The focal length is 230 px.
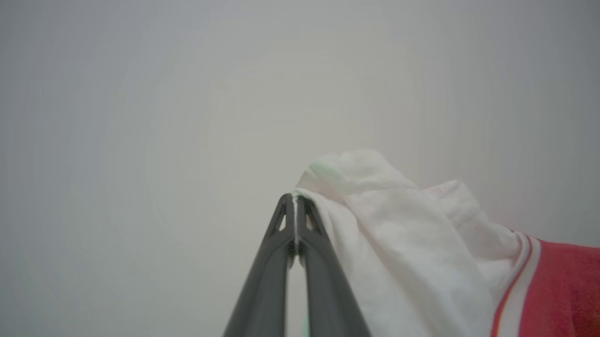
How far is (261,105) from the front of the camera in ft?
0.87
